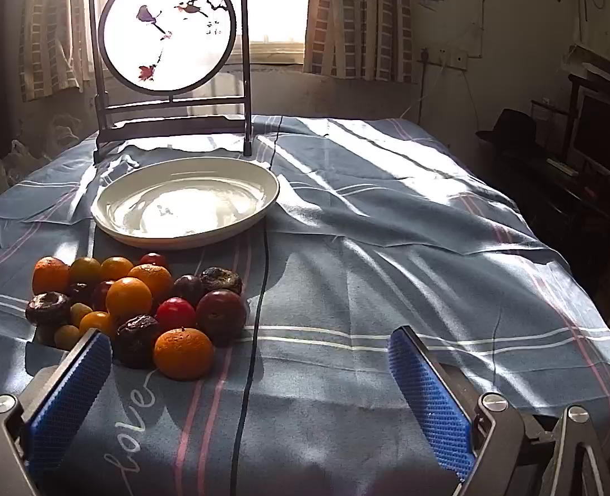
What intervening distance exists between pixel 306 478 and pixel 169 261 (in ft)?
0.882

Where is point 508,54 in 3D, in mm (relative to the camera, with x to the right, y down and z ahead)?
(967, -840, 1187)

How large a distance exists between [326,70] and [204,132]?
26.44 inches

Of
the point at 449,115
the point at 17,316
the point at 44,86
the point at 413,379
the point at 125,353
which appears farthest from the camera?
the point at 449,115

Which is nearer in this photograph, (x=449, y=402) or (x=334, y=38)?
(x=449, y=402)

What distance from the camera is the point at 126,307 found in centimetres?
23.7

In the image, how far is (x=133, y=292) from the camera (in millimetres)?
243

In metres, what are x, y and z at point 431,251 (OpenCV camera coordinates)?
(0.151, 0.005, 0.390)

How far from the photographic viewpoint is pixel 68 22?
941 millimetres

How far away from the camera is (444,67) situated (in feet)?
4.086

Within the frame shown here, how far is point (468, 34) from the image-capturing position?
1164 mm

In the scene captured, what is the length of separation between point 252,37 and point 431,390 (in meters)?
1.489

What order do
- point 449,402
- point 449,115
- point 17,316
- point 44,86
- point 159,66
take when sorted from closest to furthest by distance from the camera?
point 449,402, point 17,316, point 159,66, point 44,86, point 449,115

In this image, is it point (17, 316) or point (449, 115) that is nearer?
point (17, 316)

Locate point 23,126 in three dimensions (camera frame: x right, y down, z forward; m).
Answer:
(-1.362, -0.598, 1.198)

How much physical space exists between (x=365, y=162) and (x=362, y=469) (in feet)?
1.846

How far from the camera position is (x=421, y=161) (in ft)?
2.151

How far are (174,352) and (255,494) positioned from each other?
110 mm

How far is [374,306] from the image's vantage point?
31.3cm

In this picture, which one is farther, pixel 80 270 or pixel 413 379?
pixel 80 270

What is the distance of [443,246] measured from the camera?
15.82 inches

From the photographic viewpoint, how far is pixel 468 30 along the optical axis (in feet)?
3.784

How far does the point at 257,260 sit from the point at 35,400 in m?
0.316
